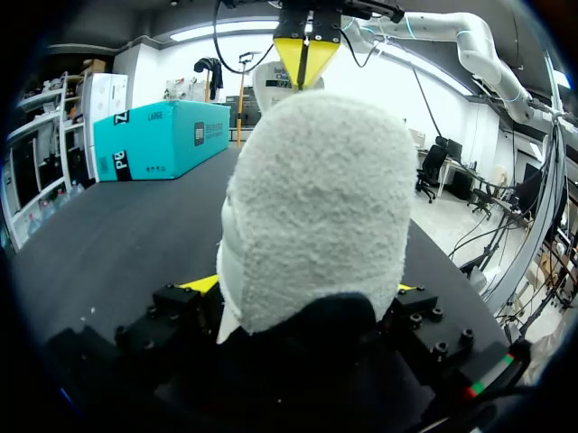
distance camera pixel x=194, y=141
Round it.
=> About 0.38 metres.
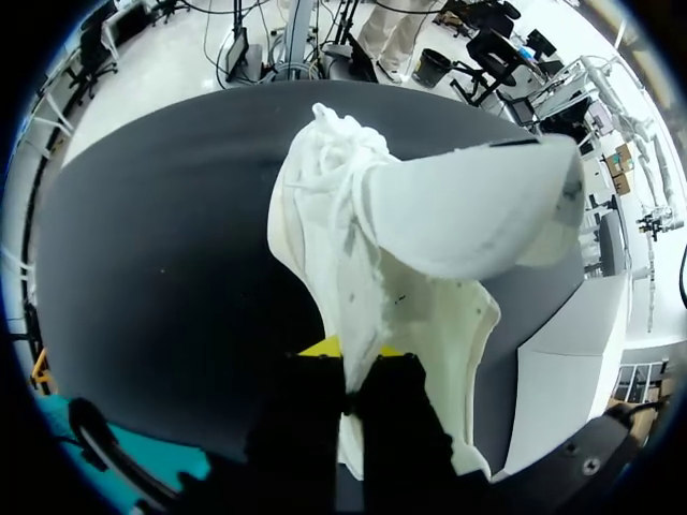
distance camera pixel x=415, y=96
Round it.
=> About 0.27 metres.
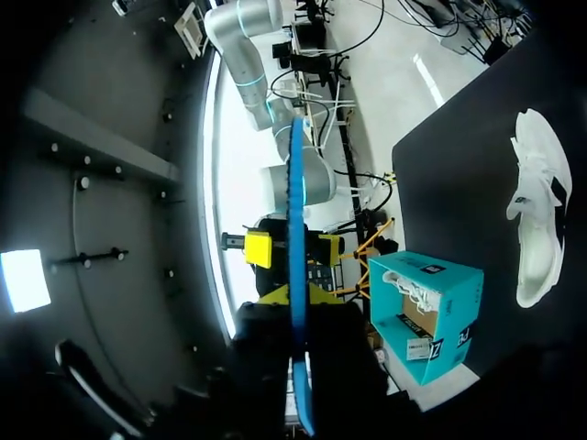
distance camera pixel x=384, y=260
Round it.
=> About 0.58 metres.
